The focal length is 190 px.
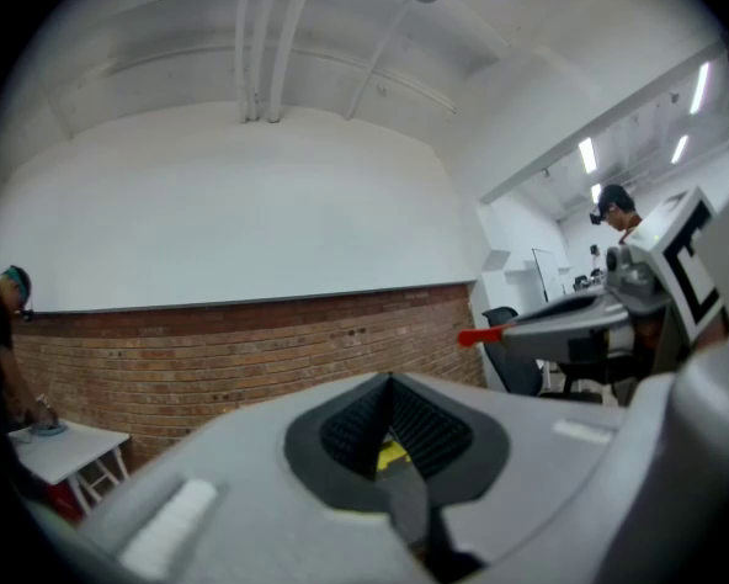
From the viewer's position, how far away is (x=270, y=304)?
92.2 cm

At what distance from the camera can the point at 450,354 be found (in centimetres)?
127.7

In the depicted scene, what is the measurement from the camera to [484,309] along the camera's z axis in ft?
4.463

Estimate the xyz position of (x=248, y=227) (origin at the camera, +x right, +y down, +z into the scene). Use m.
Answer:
(-0.589, -0.316, 0.825)

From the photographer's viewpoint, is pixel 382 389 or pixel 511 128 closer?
pixel 382 389

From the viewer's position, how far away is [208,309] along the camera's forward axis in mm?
797

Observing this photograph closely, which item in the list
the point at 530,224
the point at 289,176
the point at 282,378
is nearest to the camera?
the point at 282,378

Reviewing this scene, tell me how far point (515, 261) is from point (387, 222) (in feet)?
5.451

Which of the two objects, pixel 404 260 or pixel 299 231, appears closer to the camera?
pixel 299 231

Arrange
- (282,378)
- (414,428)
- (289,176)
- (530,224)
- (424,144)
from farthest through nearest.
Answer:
(530,224), (424,144), (289,176), (282,378), (414,428)

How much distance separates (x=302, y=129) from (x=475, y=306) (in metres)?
1.973

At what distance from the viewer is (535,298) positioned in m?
1.845

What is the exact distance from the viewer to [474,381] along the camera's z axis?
4.306 ft

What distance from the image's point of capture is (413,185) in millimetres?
1333

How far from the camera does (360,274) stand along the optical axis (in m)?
1.003

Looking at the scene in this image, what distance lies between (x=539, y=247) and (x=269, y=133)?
3.769m

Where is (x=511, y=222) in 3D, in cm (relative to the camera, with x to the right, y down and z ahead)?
(193.9, -91.1, 192.3)

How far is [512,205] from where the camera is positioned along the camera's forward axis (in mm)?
2114

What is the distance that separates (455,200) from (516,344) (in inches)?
70.12

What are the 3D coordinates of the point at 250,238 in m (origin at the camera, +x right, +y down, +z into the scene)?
(-0.564, -0.256, 0.821)

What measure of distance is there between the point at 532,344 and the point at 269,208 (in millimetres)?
1112

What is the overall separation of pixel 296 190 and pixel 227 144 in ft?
1.967

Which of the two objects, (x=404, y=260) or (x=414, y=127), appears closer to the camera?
(x=404, y=260)
